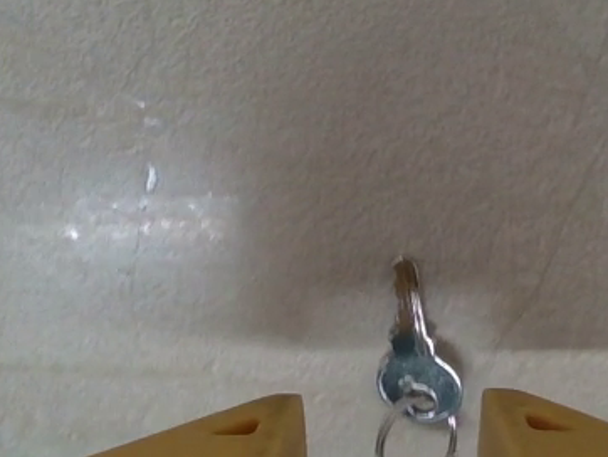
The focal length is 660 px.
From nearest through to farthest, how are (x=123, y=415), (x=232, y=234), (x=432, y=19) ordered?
(x=432, y=19) < (x=232, y=234) < (x=123, y=415)

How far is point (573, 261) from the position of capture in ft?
0.308

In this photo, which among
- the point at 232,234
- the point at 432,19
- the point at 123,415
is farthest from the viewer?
the point at 123,415

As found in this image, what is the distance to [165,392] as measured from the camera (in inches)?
4.70

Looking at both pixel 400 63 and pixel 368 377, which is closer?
pixel 400 63

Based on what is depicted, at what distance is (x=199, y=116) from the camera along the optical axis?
93 mm

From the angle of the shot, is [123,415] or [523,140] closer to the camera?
[523,140]

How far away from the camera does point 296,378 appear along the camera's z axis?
0.113 m

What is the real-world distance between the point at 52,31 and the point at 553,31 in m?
0.065

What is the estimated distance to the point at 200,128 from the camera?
9.4 cm

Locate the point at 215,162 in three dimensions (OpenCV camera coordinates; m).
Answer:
(-0.012, -0.010, 0.096)

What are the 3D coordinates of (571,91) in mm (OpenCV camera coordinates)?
(35, -18, 82)

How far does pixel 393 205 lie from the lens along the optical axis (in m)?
0.094

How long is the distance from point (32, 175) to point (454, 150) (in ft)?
0.201

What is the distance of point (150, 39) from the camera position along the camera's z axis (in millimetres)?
88

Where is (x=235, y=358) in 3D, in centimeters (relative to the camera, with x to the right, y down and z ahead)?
(-1.1, 2.1, 11.3)

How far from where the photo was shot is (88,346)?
117mm

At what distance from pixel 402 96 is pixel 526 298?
3.7 centimetres

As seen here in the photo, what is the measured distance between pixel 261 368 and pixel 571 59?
0.069 metres

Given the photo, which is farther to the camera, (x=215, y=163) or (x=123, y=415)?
(x=123, y=415)

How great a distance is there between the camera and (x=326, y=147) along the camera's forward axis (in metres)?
0.092

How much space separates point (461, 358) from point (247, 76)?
0.182ft

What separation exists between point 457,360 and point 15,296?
0.072 m
